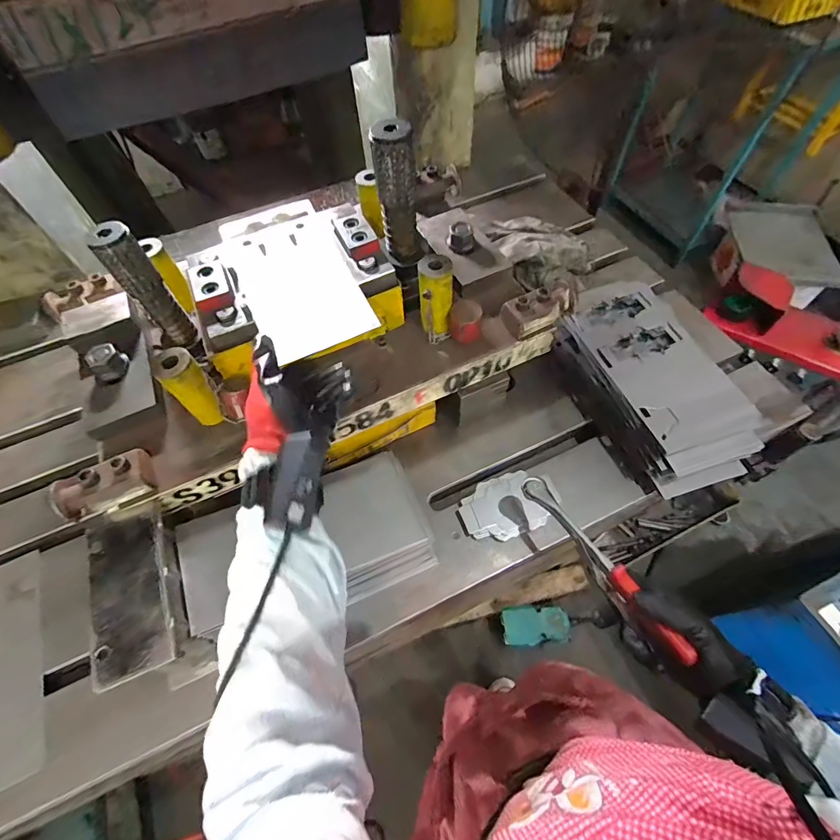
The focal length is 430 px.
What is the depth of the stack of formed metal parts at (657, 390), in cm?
60.9
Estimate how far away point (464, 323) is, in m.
0.511
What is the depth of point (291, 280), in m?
0.496
